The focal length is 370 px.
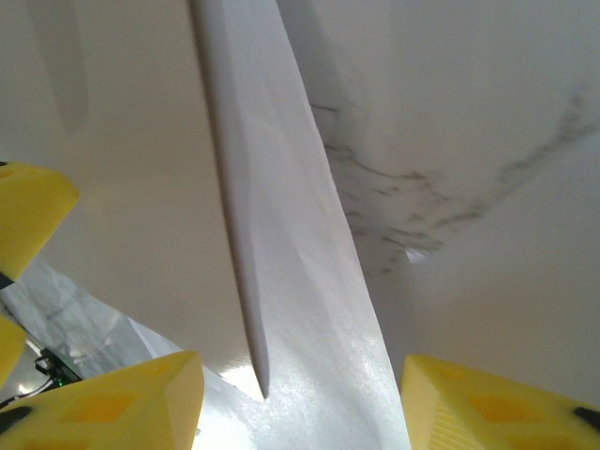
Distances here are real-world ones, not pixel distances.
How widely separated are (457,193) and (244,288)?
0.291 ft

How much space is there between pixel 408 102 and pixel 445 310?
0.163 ft

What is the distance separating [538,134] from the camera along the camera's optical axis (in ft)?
0.202

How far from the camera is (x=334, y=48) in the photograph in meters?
0.076

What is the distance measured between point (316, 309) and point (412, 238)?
0.151 feet

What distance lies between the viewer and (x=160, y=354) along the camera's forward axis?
0.782ft

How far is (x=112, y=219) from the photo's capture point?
18.3cm

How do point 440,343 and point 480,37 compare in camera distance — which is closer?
point 480,37

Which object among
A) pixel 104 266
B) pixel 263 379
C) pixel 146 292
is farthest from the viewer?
pixel 104 266

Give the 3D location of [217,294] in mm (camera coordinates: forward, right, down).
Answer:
(152, -34, 28)

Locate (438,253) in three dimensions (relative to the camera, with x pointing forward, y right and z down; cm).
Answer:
(8.3, 3.1, 0.6)

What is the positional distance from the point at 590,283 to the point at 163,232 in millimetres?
143

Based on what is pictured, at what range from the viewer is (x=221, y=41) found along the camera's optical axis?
9.3 centimetres

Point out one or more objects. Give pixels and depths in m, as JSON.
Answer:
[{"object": "paper sheets", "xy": [300, 309], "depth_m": 0.124}, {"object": "folder", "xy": [122, 188], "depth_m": 0.161}]

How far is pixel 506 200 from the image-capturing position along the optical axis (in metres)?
0.069

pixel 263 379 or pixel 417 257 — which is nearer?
pixel 417 257

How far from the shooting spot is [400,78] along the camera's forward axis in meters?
0.071

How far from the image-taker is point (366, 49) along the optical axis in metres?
0.073
